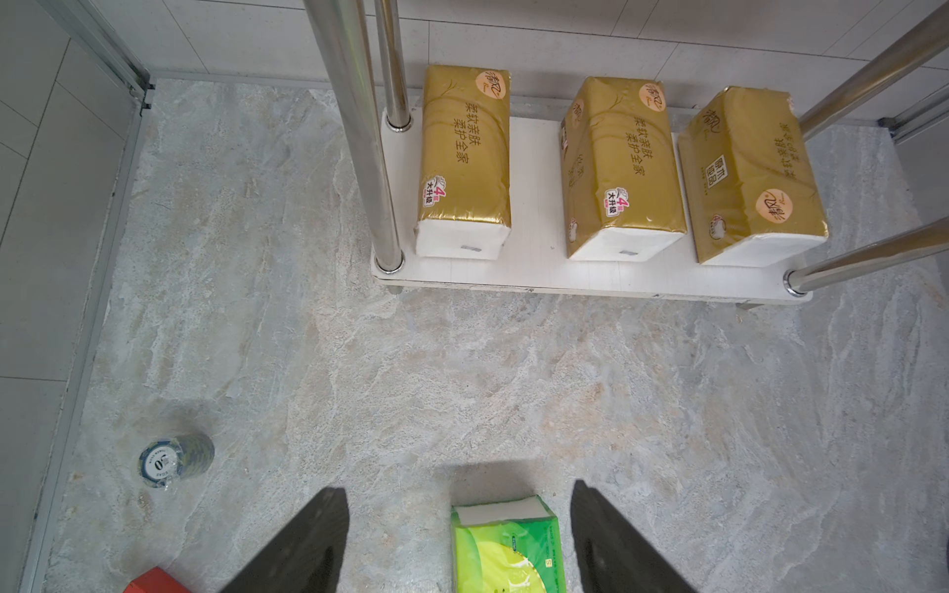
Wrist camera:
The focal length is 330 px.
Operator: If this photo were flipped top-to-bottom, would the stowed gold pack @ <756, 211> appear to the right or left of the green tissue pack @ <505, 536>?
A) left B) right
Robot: B
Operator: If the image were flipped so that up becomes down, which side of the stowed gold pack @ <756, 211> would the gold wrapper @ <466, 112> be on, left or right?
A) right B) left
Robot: B
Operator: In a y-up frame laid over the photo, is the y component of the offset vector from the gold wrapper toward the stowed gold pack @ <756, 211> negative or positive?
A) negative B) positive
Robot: A
